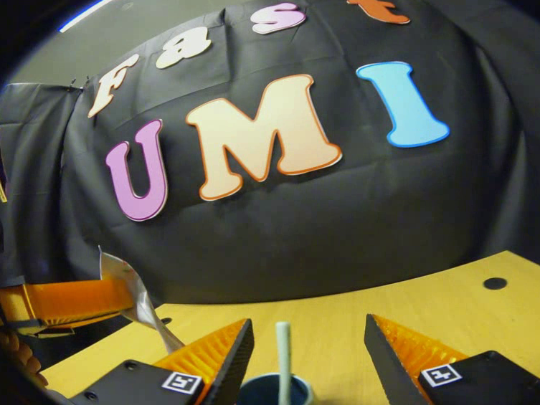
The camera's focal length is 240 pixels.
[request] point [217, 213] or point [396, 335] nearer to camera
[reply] point [396, 335]
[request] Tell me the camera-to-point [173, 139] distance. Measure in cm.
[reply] 59.1
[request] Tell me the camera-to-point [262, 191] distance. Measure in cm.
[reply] 53.8
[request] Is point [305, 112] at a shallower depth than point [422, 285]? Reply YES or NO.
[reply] NO.
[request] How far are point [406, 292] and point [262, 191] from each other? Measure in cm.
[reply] 41.3
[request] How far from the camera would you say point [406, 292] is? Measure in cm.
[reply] 38.3
